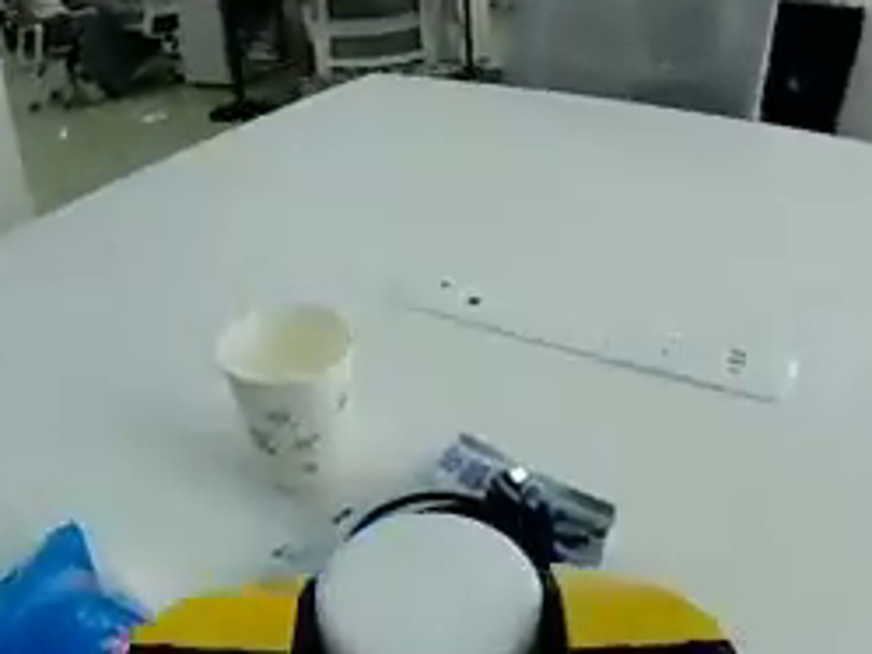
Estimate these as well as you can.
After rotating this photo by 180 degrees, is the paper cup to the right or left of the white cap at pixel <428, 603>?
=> right
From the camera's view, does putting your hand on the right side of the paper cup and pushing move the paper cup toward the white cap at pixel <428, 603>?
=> no
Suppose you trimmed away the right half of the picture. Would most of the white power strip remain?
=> no
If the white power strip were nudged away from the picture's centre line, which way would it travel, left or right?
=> right
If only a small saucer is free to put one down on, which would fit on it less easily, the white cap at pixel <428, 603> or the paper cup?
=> the paper cup
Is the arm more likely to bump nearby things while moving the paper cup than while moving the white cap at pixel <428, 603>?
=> yes
